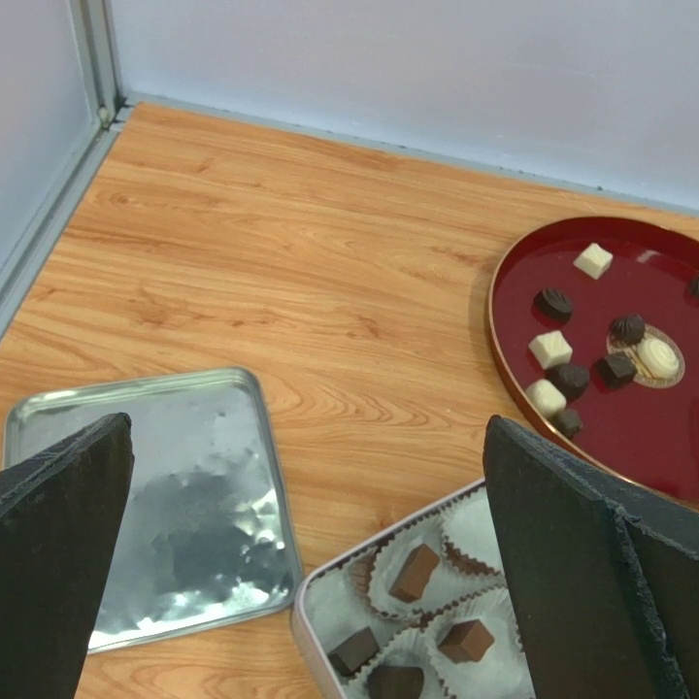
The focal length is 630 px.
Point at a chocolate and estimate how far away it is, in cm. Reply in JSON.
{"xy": [468, 642], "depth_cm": 37.1}
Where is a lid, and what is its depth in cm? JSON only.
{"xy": [205, 574], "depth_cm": 41.2}
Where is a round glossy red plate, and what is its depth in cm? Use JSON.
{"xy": [662, 433], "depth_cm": 51.2}
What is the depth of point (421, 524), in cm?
42.0
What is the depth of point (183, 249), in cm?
57.4
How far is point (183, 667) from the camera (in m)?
0.382
